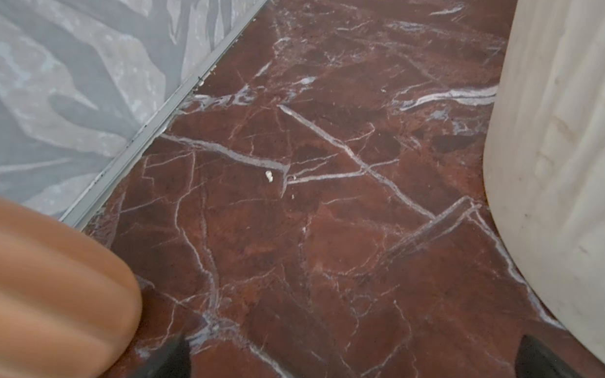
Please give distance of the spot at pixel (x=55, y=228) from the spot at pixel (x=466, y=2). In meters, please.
0.338 m
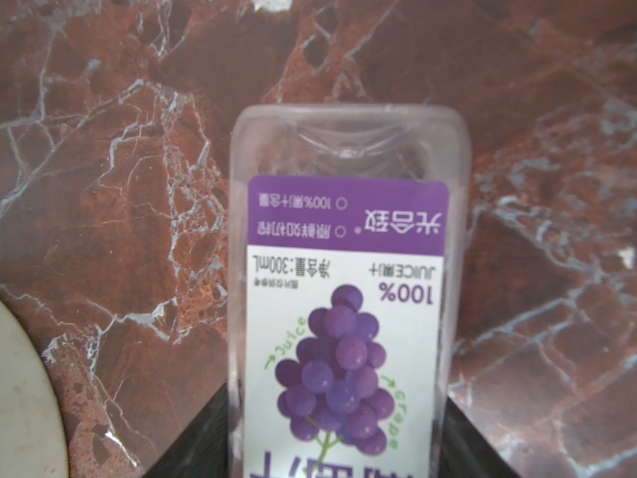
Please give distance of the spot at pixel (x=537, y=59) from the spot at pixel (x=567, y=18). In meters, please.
0.013 m
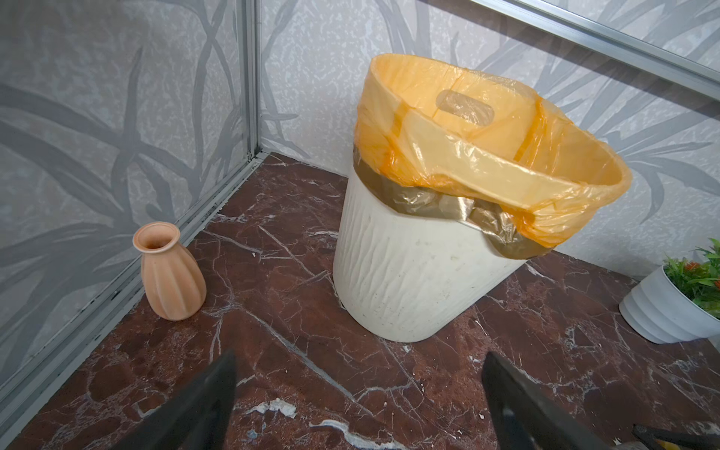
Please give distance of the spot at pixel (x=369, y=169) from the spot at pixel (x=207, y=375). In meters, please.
0.189 m
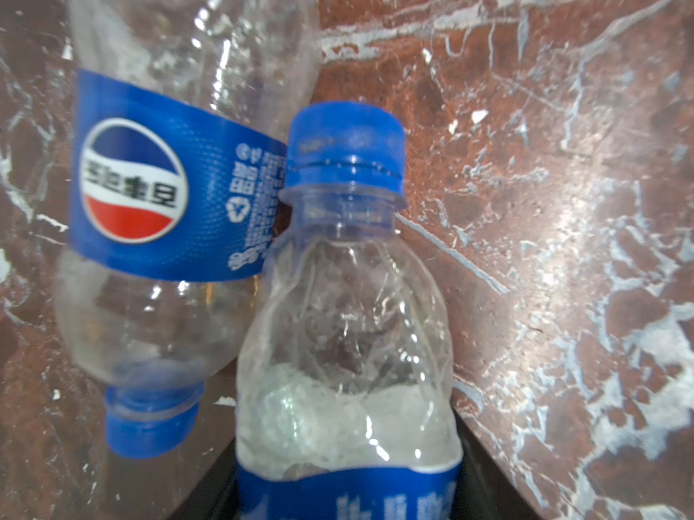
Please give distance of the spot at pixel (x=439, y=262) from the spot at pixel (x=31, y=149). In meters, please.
0.214 m
